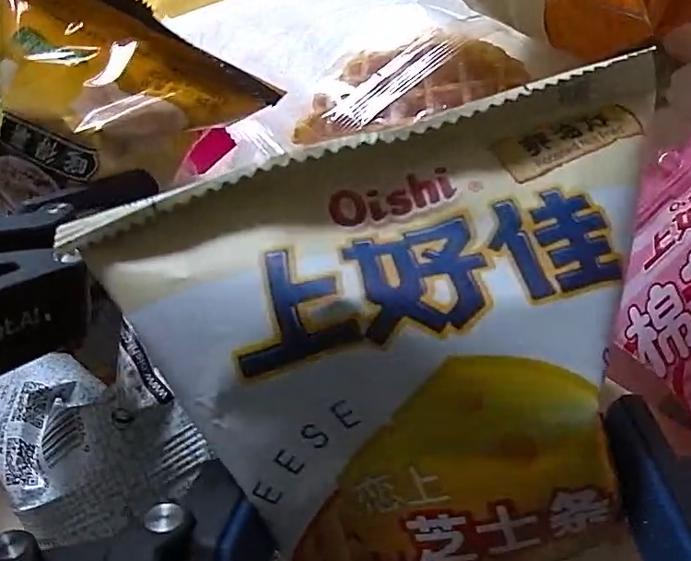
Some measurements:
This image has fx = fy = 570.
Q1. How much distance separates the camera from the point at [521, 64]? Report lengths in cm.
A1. 18.1

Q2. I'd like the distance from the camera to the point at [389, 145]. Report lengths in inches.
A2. 3.3

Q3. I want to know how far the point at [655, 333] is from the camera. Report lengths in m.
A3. 0.118

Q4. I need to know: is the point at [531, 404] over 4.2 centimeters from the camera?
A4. yes

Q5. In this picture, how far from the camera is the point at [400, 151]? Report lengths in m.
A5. 0.085

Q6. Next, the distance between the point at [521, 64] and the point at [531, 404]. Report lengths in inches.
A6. 5.6

